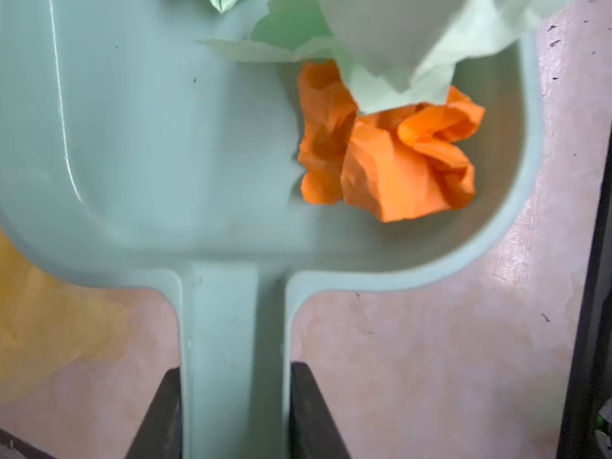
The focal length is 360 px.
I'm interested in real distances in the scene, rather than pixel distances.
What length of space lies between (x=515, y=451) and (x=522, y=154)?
396 mm

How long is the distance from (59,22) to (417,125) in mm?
120

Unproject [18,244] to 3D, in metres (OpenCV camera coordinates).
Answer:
(-0.071, 0.004, 0.078)

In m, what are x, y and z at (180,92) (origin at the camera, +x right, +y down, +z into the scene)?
(-0.042, -0.043, 0.112)

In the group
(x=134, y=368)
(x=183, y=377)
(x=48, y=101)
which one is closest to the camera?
(x=183, y=377)

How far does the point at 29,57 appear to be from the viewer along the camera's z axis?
0.307 ft

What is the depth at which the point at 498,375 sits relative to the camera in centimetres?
39.7

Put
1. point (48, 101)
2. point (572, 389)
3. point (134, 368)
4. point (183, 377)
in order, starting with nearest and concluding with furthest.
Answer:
1. point (183, 377)
2. point (48, 101)
3. point (572, 389)
4. point (134, 368)

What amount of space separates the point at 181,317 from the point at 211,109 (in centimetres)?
6.7

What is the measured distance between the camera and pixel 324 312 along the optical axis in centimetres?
41.0

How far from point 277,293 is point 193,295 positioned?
0.018 m

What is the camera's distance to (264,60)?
0.358 ft

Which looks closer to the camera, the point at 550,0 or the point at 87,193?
the point at 550,0

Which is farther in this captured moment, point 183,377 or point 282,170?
point 282,170

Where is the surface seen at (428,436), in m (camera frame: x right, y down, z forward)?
(0.110, 0.183, 0.406)

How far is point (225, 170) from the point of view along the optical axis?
0.115 m

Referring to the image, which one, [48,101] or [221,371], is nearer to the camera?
[221,371]

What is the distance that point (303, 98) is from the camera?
0.368 ft

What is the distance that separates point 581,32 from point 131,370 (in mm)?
578

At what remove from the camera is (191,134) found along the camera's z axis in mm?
113

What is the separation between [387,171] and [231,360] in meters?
0.057

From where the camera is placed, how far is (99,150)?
4.35 inches

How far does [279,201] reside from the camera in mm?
116
